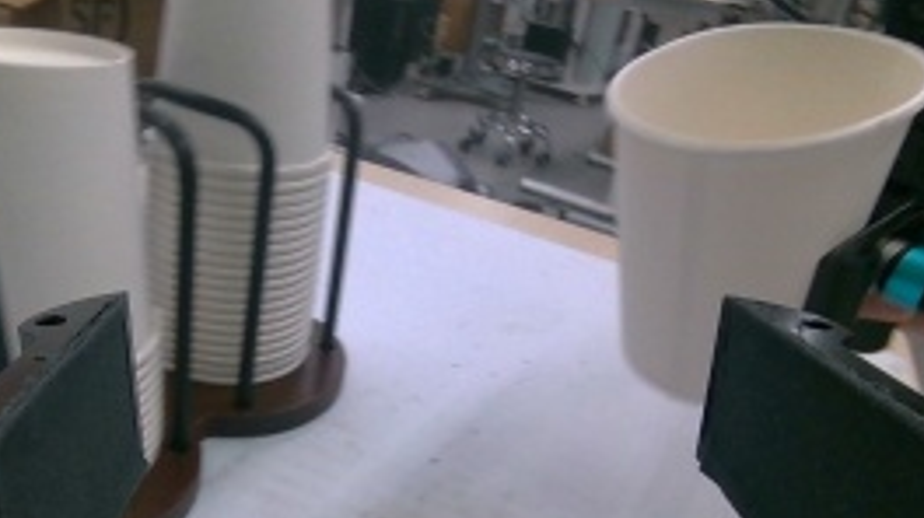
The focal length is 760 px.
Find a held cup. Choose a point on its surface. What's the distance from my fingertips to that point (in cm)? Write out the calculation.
Where the fingertips would meet: pixel (418, 383), depth ≈ 11.4 cm
Held cup: pixel (761, 190), depth ≈ 18.1 cm
Ahead = object depth − fingertip depth = 18.1 − 11.4 = 6.7 cm
Right of the fingertips ≈ 8.8 cm
Down from the fingertips ≈ -4.1 cm
Straight-line distance = √(ahead² + right² + down²) = √(6.7² + 8.8² + (-4.1)²) = 11.8 cm
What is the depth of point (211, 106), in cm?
25.3
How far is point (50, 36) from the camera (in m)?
0.223
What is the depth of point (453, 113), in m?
3.733
